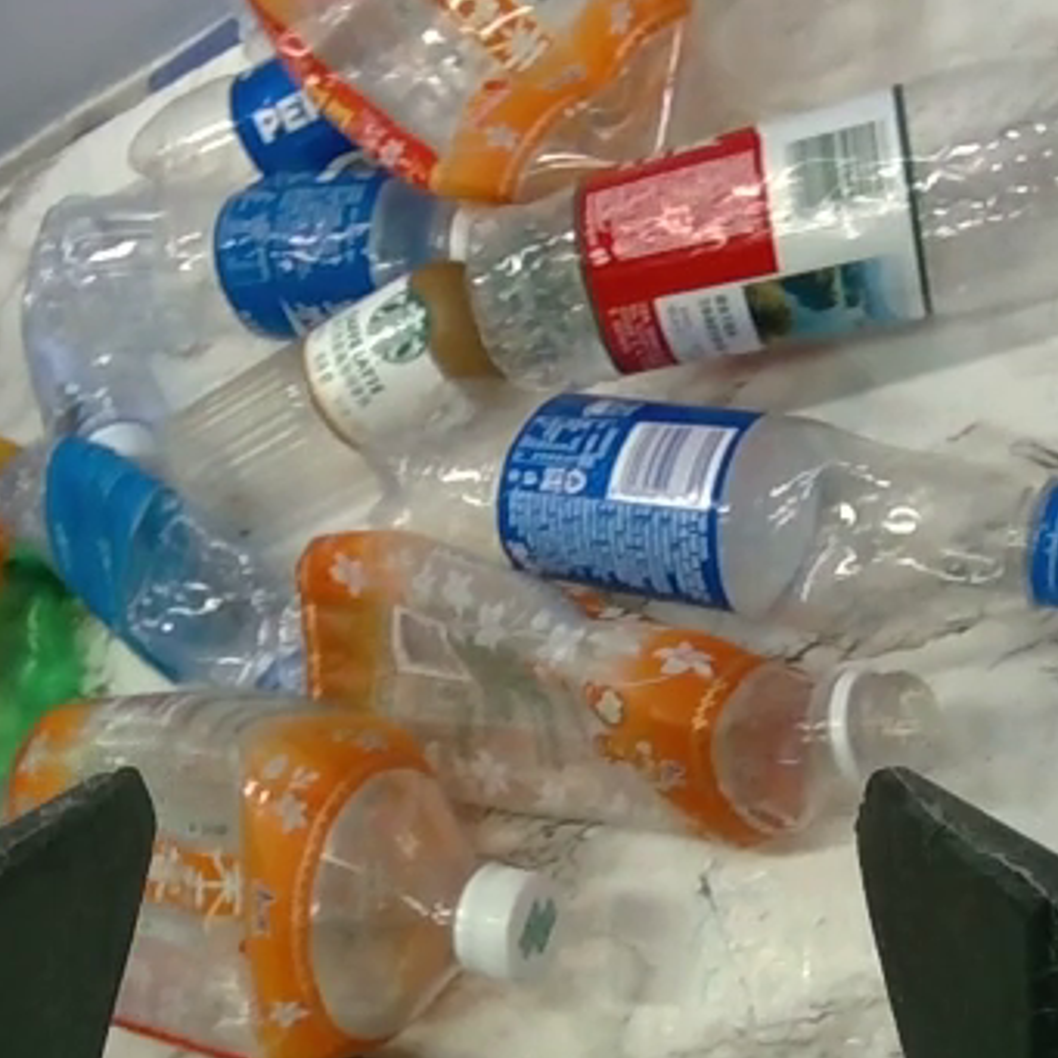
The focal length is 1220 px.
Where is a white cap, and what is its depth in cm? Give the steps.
Location: (507, 916)
Endpoints: (492, 974), (518, 868)
Apparent size = √((518 − 492)² + (974 − 868)²) = 109 px
Physical size ≈ 2.8 cm
Distance from the camera = focal length × physical size / apparent size = 1220 × 2.8 / 109 = 31.3 cm
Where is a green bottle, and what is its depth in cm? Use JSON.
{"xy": [1, 668], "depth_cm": 52.5}
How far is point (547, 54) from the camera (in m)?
0.410
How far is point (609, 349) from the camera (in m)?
0.352
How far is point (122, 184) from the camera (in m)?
0.648
